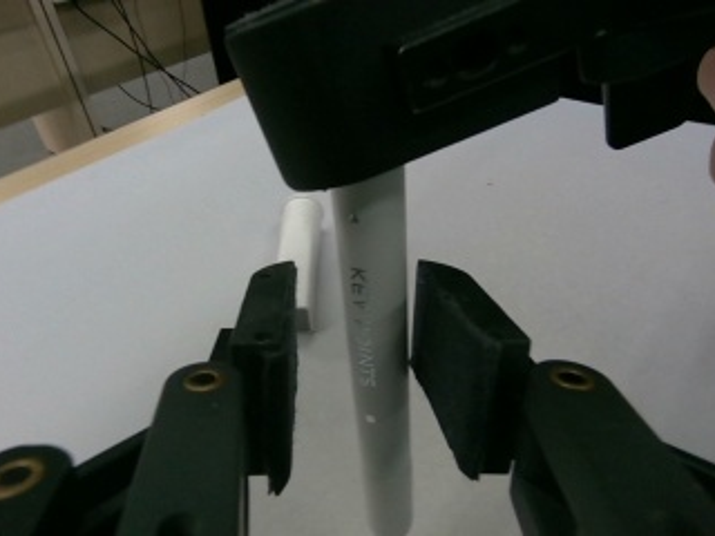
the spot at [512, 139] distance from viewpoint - 39.1 cm
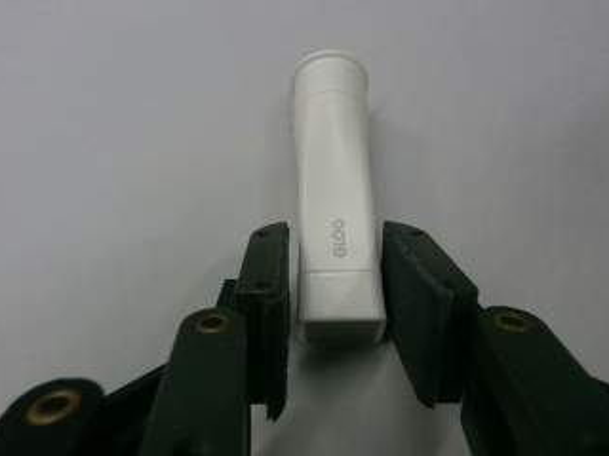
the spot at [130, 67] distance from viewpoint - 18.2 cm
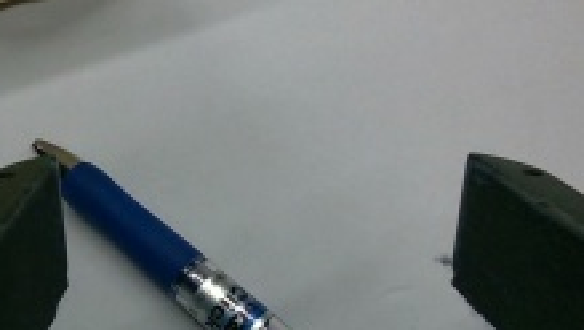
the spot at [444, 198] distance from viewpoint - 15.9 cm
